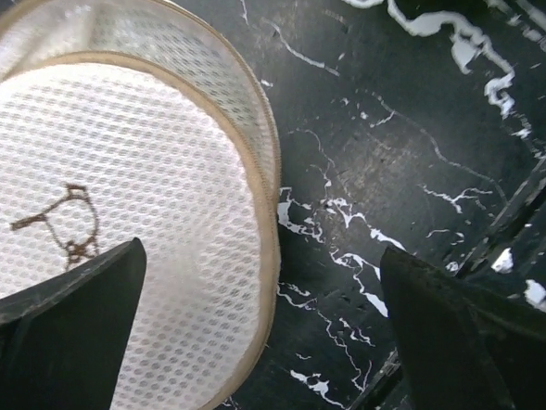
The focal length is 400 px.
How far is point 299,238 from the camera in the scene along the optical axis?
9.38 inches

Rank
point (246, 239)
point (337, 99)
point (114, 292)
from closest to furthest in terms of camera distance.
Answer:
point (114, 292) → point (246, 239) → point (337, 99)

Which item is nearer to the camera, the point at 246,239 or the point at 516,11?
the point at 246,239

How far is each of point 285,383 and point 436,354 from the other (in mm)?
165

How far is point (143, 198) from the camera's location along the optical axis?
0.163m

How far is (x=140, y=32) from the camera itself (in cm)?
16.2

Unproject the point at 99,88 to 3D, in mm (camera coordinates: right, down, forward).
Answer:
(-70, -47, 159)

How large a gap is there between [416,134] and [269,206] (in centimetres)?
12.3

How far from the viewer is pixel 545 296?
0.821 ft

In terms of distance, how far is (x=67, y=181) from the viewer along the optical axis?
0.165 meters

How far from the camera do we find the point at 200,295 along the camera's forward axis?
16.2 centimetres

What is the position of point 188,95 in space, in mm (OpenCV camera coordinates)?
(-33, -43, 155)

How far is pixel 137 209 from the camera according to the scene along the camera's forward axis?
164 mm

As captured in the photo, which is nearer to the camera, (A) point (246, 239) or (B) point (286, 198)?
(A) point (246, 239)

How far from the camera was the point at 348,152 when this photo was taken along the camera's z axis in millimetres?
235

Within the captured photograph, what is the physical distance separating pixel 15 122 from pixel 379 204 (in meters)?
0.189

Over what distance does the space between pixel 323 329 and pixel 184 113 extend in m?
0.156
